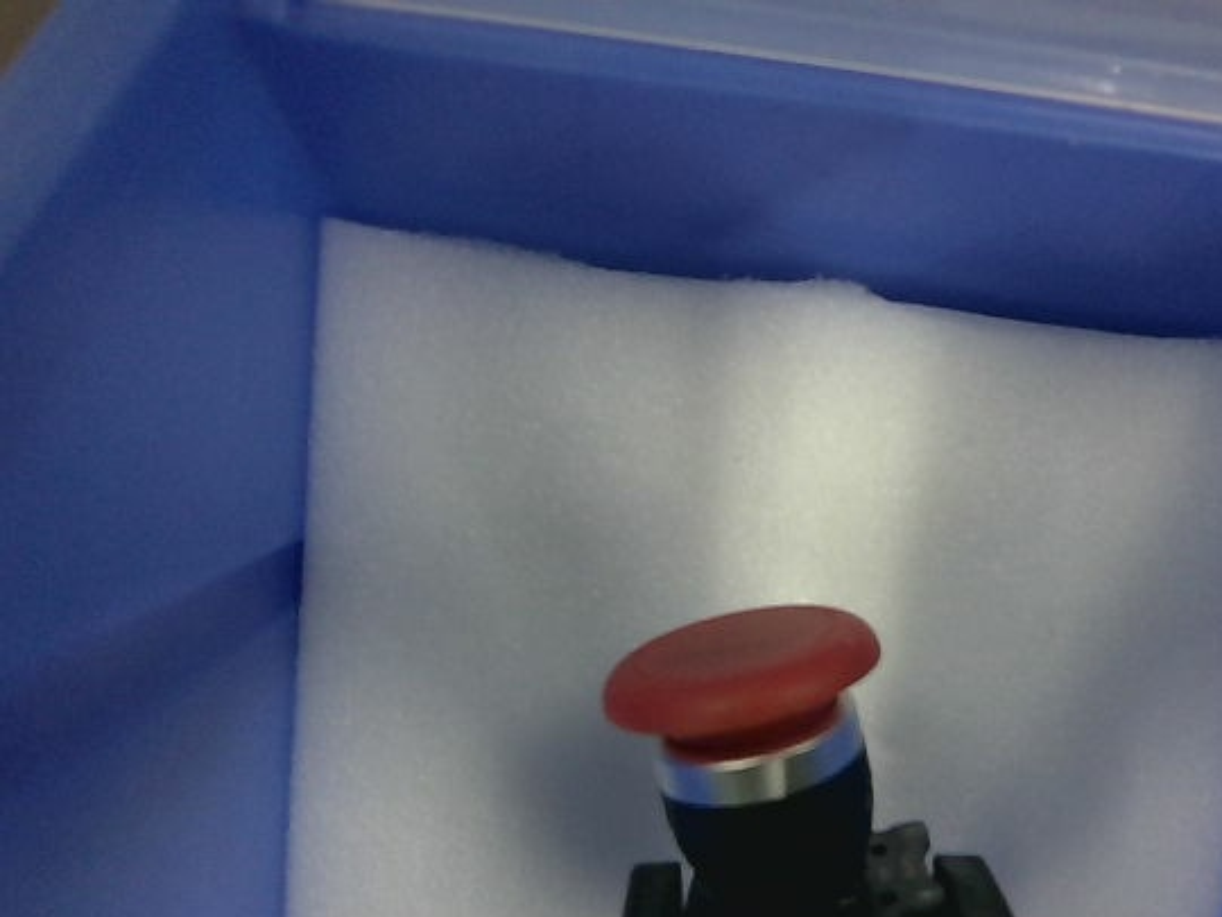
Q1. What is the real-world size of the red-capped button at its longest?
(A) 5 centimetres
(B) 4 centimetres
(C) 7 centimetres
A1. (B)

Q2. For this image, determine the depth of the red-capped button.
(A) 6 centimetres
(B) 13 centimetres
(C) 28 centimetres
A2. (B)

